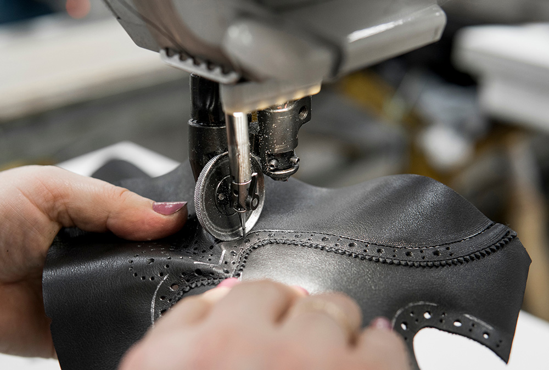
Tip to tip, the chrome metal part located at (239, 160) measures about 1.8 in.
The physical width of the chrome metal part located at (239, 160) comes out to 0.3 in.
